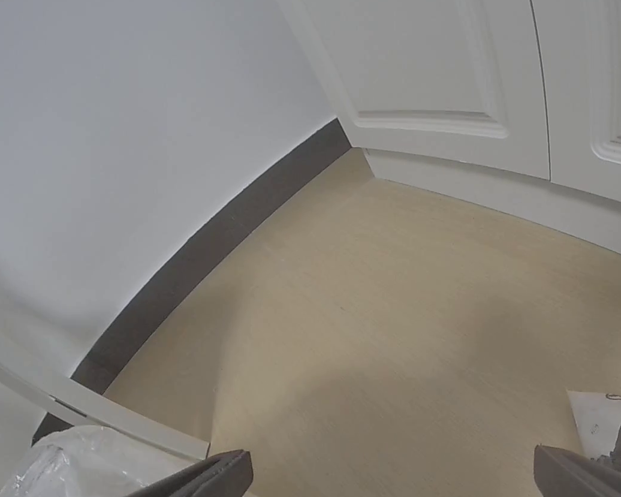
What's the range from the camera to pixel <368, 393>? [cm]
About 31.9 cm from the camera.
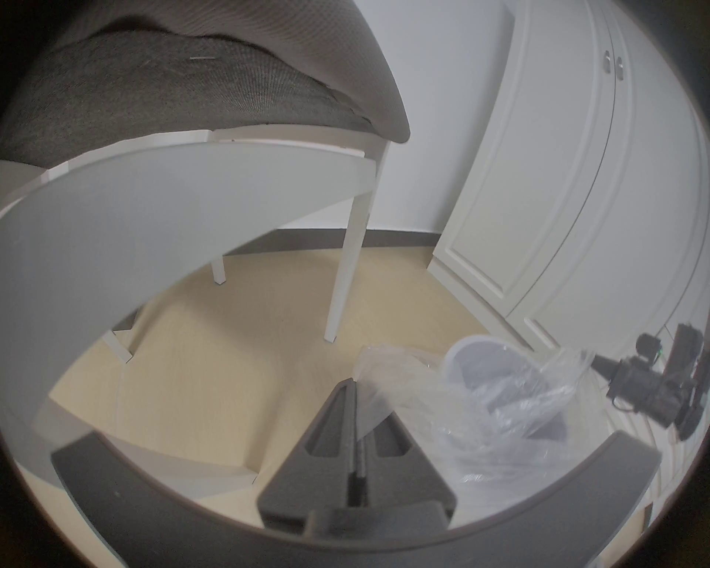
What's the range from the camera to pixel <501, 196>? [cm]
About 49.6 cm from the camera.
